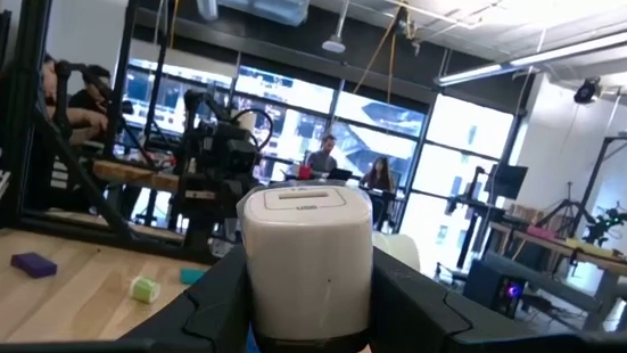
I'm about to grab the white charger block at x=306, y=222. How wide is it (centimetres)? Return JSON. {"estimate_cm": 2.9}
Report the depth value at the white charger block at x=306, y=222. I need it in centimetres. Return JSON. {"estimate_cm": 8.2}
